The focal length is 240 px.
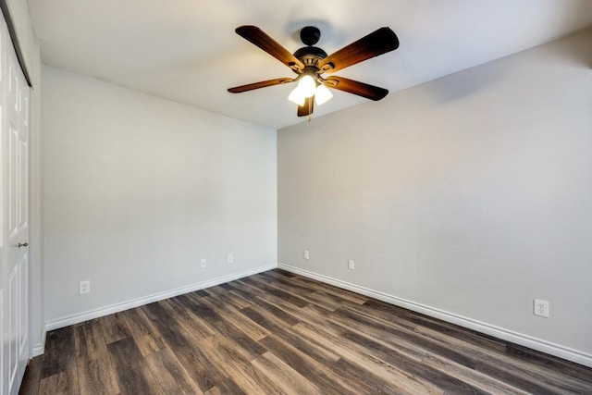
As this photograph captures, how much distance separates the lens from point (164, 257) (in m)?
2.95

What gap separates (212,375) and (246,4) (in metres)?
2.49

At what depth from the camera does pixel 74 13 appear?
1602 millimetres

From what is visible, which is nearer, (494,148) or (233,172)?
(494,148)

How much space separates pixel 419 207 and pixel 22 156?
3.31 metres

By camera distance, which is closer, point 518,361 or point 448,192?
point 518,361

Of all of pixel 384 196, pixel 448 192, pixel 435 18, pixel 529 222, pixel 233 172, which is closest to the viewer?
pixel 435 18

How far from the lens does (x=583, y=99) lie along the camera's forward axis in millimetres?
1807

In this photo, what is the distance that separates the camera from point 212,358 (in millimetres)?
1899

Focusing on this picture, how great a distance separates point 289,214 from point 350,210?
3.78 ft

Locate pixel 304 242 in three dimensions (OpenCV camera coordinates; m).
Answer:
(0.14, 0.71, 3.80)

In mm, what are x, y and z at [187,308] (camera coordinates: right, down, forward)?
(-1212, 1238, 2723)

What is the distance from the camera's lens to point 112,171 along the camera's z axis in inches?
101

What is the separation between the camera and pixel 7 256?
125 centimetres

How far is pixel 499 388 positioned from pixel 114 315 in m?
3.34

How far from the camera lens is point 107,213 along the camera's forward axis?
2.55 meters

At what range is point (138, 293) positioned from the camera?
108 inches

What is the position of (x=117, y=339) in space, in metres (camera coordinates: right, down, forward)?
(-1.56, 1.24, 2.13)

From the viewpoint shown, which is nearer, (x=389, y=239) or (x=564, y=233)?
(x=564, y=233)

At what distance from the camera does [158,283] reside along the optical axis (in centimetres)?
291

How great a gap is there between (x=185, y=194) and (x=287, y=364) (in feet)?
7.46

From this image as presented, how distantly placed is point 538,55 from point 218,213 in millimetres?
3673

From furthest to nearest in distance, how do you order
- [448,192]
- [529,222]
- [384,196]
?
[384,196], [448,192], [529,222]
